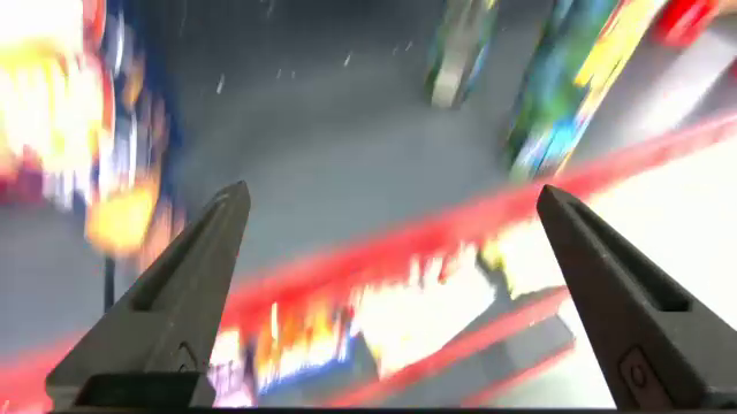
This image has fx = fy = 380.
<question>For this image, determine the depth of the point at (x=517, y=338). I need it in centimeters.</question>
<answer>approximately 74.6 centimeters</answer>
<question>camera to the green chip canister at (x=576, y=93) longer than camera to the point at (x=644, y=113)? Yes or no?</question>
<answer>no</answer>
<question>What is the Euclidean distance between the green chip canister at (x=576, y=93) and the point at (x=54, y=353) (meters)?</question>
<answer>approximately 0.432 meters</answer>
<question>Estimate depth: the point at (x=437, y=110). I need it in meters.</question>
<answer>approximately 0.448 meters</answer>
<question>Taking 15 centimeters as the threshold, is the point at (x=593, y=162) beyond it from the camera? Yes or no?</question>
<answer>yes</answer>
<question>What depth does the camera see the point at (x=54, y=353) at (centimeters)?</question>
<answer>approximately 25.4 centimeters</answer>
